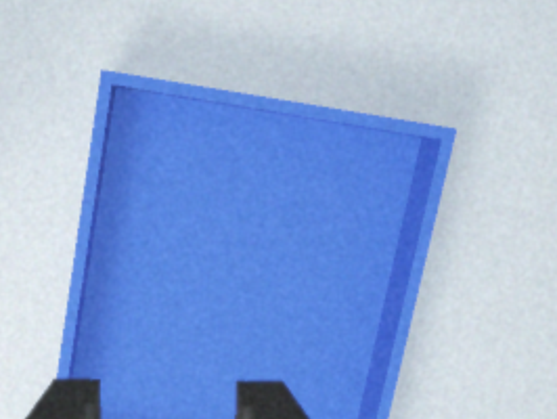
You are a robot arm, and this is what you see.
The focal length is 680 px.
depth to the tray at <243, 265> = 19 inches
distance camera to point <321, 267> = 19 inches
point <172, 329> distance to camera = 18 inches
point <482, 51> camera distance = 19 inches
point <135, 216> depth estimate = 18 inches
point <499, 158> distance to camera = 19 inches
